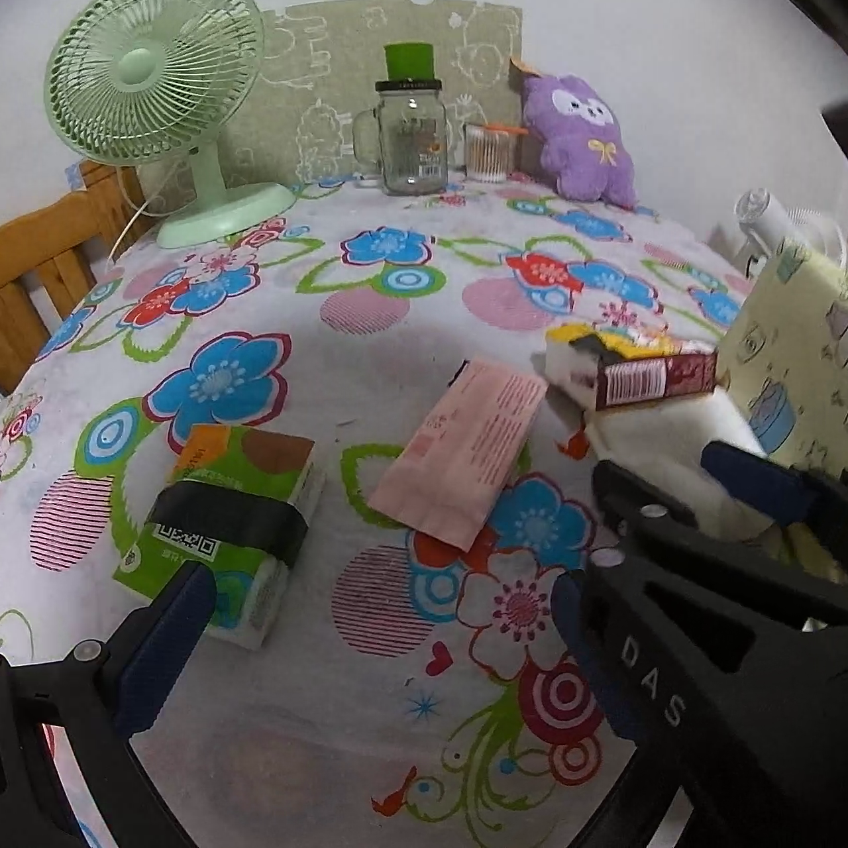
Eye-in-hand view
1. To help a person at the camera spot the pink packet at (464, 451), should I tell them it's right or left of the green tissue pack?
right
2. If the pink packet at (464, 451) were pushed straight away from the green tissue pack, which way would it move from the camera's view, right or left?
right
